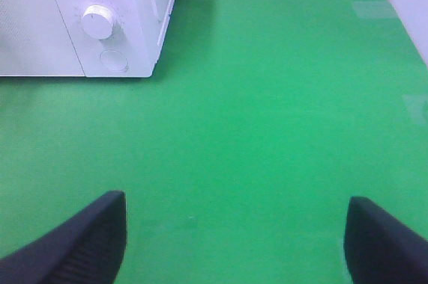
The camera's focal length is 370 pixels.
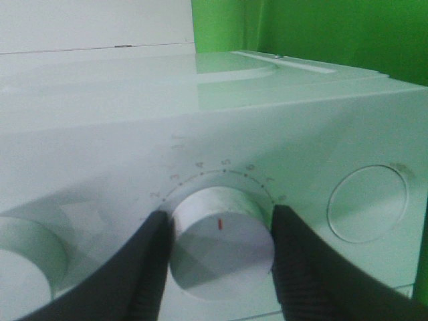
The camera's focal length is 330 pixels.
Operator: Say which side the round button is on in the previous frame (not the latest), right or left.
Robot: Left.
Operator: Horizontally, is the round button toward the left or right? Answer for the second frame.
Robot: Right.
